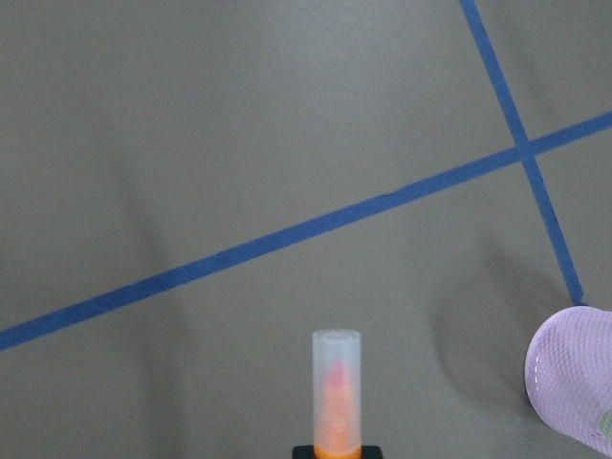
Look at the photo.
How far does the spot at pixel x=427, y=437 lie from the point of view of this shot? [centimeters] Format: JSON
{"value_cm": 27.7}

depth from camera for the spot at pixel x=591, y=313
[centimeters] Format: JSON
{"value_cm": 27.6}

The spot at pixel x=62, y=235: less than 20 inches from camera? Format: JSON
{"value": true}

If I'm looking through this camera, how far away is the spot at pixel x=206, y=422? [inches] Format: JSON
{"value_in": 10.1}

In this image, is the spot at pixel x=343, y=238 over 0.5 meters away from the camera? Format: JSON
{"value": false}

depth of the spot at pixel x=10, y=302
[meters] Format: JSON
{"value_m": 0.244}

